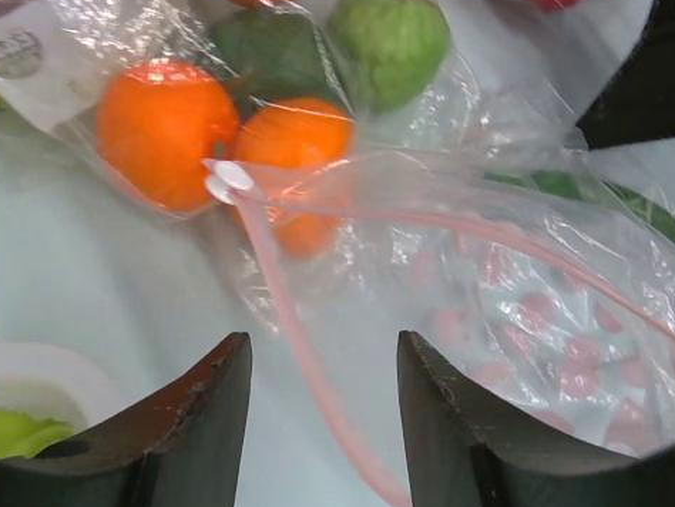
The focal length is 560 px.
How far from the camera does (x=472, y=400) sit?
0.307 ft

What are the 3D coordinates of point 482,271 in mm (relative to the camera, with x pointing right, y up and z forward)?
(90, -11, 345)

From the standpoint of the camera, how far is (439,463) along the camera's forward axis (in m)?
0.094

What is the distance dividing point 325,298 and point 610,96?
221mm

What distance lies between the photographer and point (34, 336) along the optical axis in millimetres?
287

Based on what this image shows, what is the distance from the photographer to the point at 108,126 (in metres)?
0.259

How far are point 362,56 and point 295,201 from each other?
12.0cm

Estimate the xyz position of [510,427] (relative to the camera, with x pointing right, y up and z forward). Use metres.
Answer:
(0.026, -0.026, 0.082)

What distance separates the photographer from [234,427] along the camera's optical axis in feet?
0.399

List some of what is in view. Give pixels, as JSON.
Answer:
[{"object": "pink zip strip", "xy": [296, 339]}]

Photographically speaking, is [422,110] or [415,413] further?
[422,110]

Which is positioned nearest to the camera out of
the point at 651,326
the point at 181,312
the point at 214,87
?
the point at 214,87

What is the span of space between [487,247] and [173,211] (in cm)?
19.2

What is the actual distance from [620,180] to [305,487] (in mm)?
303

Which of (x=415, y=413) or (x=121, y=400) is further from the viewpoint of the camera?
(x=121, y=400)

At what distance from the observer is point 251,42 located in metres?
0.292

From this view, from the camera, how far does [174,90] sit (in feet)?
0.857

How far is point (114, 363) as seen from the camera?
29.1 centimetres
